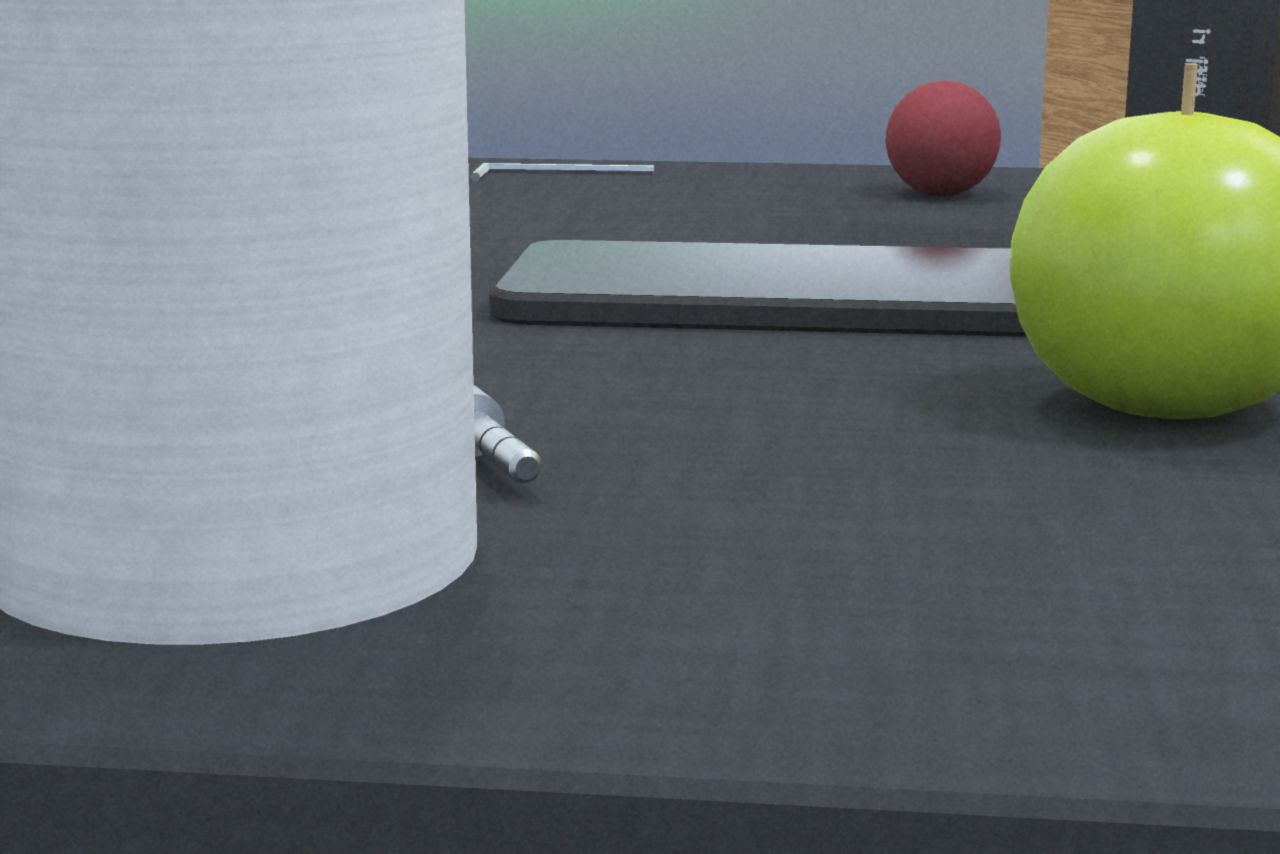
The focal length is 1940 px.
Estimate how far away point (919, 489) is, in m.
0.359
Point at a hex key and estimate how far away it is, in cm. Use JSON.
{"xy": [561, 169], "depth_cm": 72.9}
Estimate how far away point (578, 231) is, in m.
0.614
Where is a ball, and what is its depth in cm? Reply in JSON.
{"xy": [943, 138], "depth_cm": 65.8}
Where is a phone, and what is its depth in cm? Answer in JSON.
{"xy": [760, 287], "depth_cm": 49.3}
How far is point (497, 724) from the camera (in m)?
0.260
